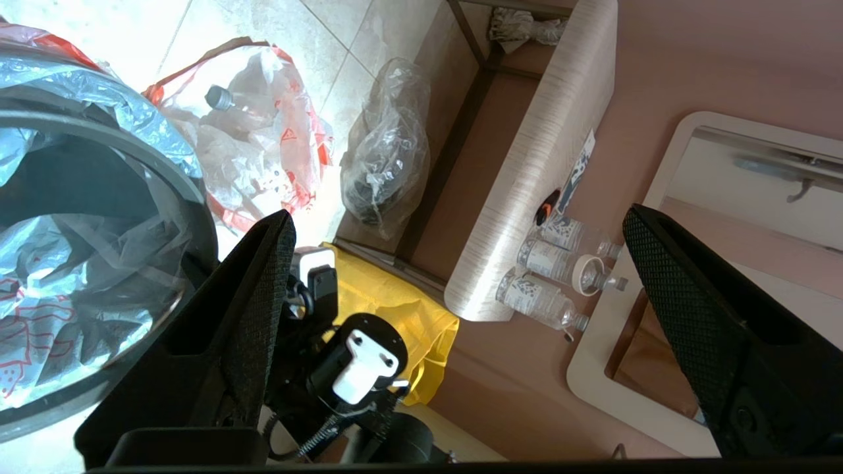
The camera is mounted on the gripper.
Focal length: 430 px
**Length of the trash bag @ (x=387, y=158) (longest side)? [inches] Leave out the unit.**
14.4

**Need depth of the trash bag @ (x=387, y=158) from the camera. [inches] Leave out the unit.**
33.8

